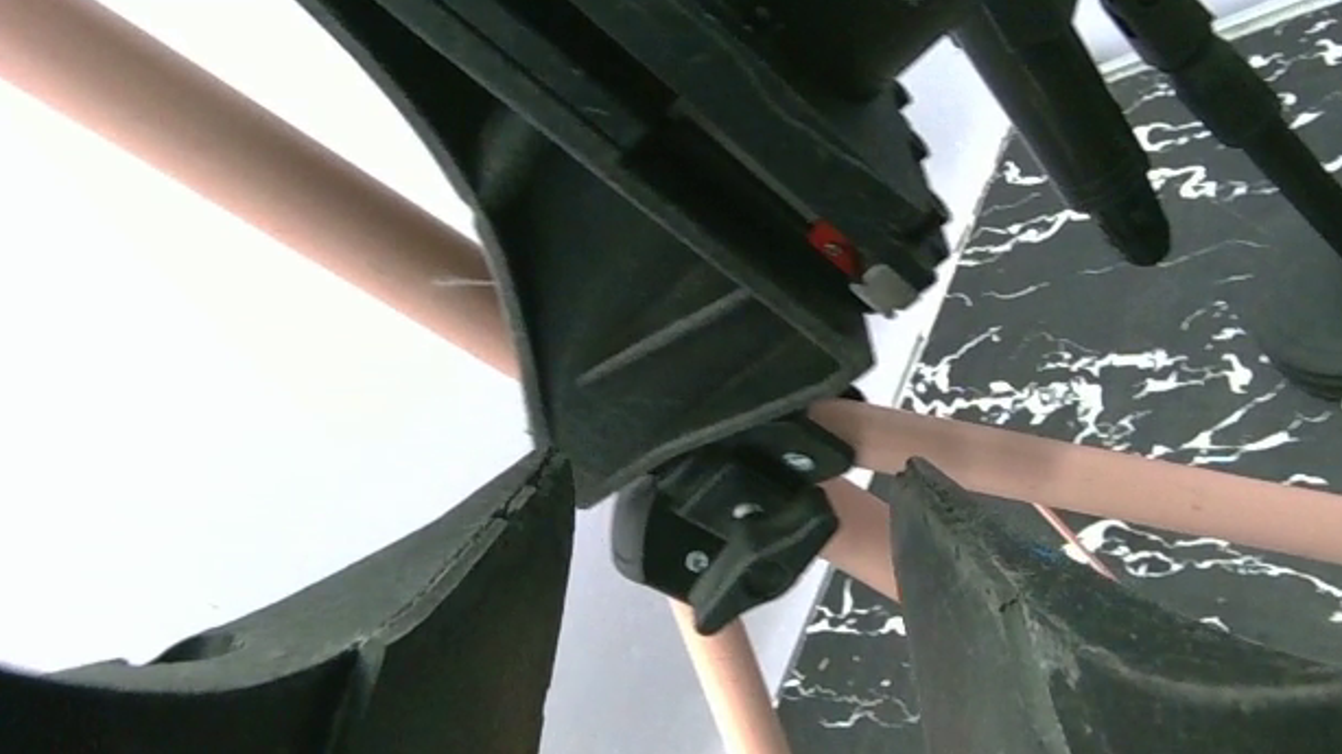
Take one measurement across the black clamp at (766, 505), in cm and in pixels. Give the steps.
Real size ≈ 5.0 cm
Endpoints: (634, 579), (854, 457)
Size in the image = √((854 - 634)² + (579 - 457)²) = 252 px
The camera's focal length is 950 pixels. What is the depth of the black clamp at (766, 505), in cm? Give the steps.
Distance from the camera = focal length · real size / size in the image = 950 · 5.0 / 252 = 18.8 cm
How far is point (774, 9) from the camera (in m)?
0.119
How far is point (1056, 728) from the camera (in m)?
0.072
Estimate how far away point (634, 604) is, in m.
0.545
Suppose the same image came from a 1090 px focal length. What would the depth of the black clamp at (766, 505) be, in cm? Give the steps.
Distance from the camera = focal length · real size / size in the image = 1090 · 5.0 / 252 = 21.6 cm
